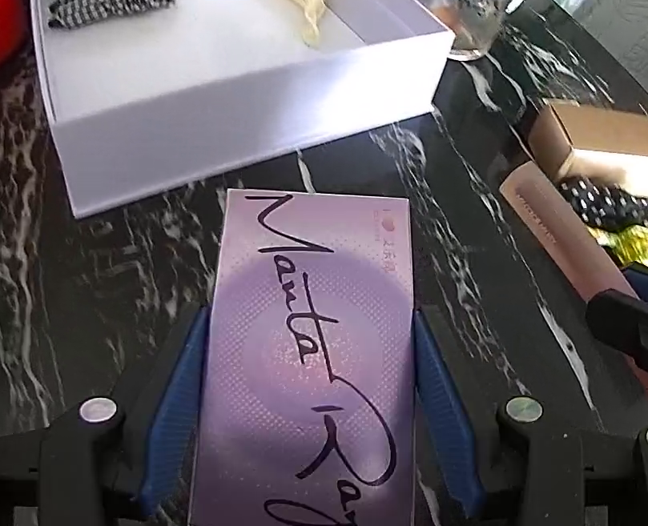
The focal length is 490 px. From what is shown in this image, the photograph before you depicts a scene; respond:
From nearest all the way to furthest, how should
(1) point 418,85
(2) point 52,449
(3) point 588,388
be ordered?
(2) point 52,449 < (3) point 588,388 < (1) point 418,85

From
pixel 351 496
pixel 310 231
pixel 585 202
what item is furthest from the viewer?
pixel 585 202

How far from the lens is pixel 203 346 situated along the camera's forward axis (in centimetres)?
11.3

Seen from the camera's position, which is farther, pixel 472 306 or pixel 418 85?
pixel 418 85

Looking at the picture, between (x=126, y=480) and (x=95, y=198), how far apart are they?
0.581 ft

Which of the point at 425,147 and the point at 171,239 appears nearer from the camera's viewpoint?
the point at 171,239

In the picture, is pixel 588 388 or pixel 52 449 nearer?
pixel 52 449

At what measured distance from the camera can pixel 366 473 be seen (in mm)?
104

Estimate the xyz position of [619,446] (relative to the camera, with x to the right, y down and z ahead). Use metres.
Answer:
(0.054, 0.036, 0.075)

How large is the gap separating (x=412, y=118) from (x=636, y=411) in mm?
216

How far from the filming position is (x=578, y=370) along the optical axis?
215mm

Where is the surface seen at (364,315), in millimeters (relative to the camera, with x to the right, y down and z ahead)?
(10, 13, 118)

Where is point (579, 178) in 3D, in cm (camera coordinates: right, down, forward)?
(15.0, -4.4, 25.8)

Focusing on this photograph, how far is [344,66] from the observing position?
0.23 metres

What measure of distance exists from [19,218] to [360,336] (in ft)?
0.62

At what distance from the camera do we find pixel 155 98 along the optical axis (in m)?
0.19

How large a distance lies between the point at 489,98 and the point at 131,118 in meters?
0.24

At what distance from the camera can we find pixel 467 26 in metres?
0.31

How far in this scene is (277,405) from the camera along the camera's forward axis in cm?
10.8

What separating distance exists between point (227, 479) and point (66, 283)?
0.459ft

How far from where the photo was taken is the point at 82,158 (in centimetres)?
19.2

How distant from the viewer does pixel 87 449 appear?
70 mm

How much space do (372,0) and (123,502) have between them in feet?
1.06
